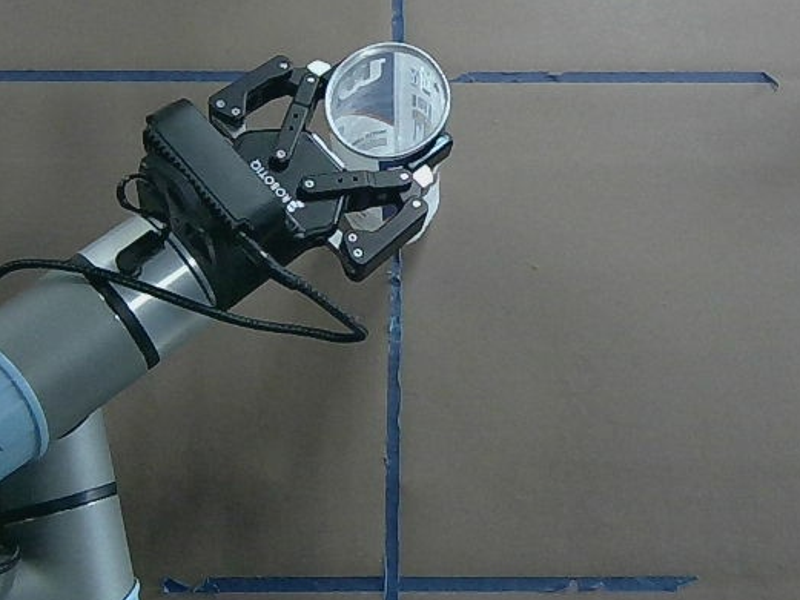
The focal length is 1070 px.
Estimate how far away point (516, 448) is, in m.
0.79
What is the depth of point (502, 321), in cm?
82.5
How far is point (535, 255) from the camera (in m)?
0.84
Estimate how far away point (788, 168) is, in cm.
86.9
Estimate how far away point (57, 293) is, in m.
0.56
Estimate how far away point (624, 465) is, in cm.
78.7
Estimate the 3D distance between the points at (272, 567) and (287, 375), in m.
0.14
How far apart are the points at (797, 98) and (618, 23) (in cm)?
16.1
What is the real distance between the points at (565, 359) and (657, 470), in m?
0.10
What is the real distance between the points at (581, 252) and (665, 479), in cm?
18.2
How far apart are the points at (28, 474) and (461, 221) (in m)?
0.38
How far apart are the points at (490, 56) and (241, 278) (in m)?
0.38
